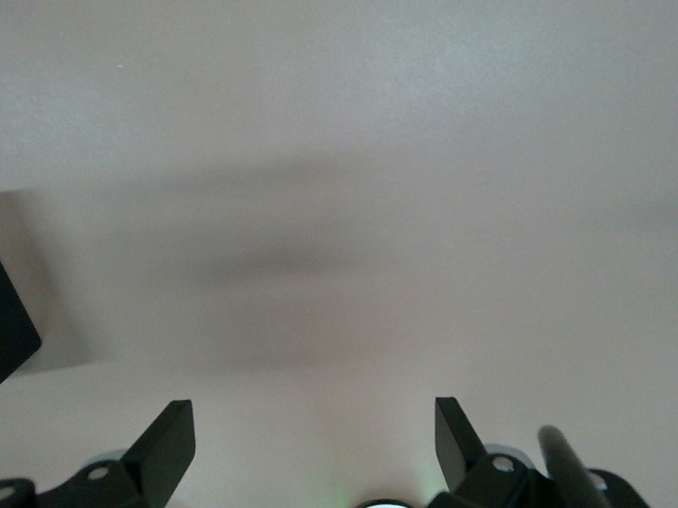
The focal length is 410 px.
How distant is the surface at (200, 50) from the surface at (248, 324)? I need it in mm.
335
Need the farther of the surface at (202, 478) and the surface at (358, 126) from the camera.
surface at (202, 478)
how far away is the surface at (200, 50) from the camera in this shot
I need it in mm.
443
